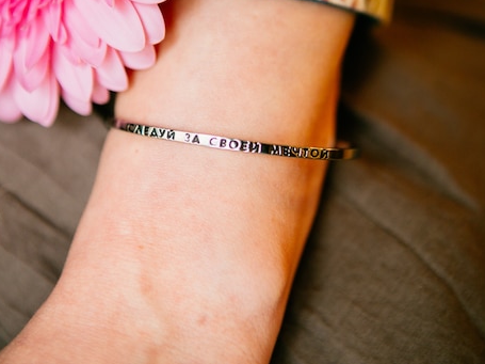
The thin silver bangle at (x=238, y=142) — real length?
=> 0.061 meters
